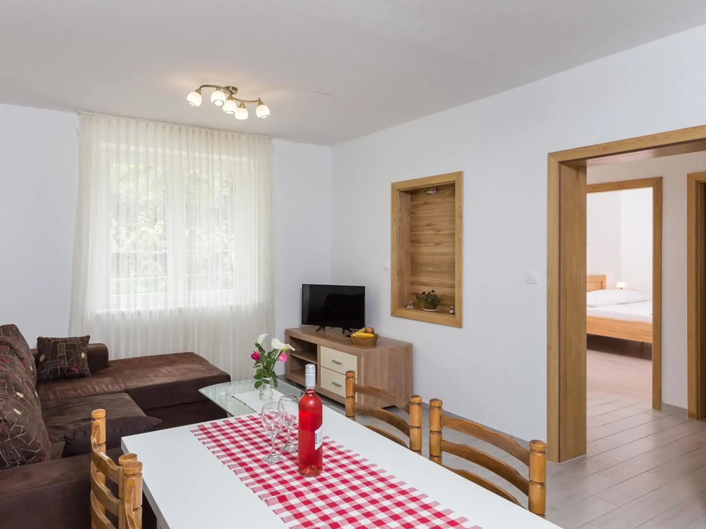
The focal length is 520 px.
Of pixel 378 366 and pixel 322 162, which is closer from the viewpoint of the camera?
pixel 378 366

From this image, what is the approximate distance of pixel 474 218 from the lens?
14.1ft

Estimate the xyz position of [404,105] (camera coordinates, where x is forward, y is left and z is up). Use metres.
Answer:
(4.32, -0.42, 1.33)

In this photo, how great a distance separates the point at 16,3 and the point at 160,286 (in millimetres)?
2851

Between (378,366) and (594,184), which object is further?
(594,184)

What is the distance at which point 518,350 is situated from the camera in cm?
392

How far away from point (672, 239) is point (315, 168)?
3596 mm

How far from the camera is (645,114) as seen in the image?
10.3 ft

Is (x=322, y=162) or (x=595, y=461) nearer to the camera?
(x=595, y=461)

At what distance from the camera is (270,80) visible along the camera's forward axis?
3638 mm

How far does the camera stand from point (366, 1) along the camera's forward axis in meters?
2.51

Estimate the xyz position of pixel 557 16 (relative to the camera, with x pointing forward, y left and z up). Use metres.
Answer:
(2.71, -1.05, 1.28)

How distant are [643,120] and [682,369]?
2.64 metres

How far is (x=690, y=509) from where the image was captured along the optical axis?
9.89 ft

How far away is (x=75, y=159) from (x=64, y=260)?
35.9 inches

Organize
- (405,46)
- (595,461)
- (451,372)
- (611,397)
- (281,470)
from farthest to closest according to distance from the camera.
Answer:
1. (611,397)
2. (451,372)
3. (595,461)
4. (405,46)
5. (281,470)

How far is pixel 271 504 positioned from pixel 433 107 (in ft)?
12.1

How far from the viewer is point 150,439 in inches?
73.7

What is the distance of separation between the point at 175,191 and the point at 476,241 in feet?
9.30

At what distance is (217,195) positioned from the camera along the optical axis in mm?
5164

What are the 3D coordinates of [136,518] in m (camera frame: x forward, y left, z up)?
(1.17, 0.50, -0.58)

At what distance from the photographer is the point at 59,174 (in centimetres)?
444

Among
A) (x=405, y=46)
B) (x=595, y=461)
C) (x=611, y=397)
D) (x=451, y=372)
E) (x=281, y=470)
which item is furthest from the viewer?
(x=611, y=397)
